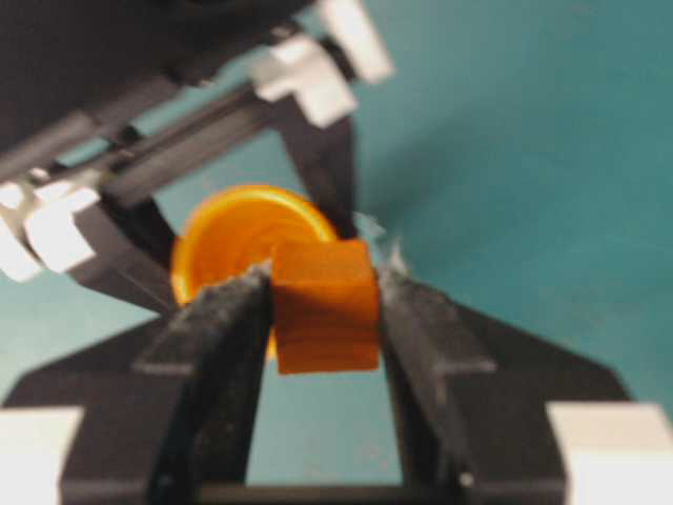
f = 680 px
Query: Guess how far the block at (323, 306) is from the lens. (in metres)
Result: Roughly 0.141 m.
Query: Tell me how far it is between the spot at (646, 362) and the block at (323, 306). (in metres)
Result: Roughly 0.234 m.
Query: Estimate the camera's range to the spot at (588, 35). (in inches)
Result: Roughly 14.1 in.
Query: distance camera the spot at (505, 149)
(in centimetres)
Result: Roughly 35.4 cm.
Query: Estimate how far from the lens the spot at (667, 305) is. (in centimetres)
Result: Roughly 32.2 cm.
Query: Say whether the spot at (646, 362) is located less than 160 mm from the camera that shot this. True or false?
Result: False.
